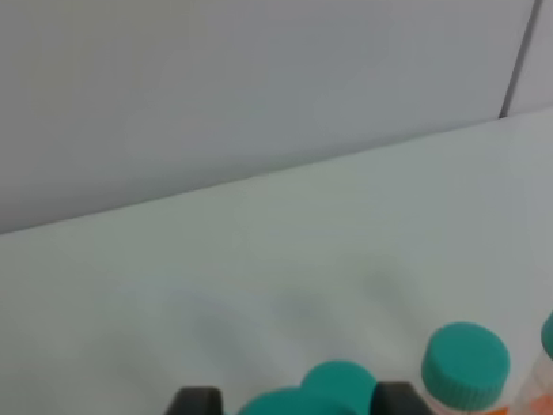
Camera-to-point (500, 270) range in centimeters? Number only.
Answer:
38.5
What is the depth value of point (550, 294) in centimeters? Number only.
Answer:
37.7
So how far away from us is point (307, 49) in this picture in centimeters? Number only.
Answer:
39.6
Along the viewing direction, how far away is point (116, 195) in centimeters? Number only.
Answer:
40.9
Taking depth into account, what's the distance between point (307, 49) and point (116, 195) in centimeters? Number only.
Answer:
11.7
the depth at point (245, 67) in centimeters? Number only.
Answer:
38.8
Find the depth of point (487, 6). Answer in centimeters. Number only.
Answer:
42.4
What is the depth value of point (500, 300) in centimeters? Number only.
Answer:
37.2
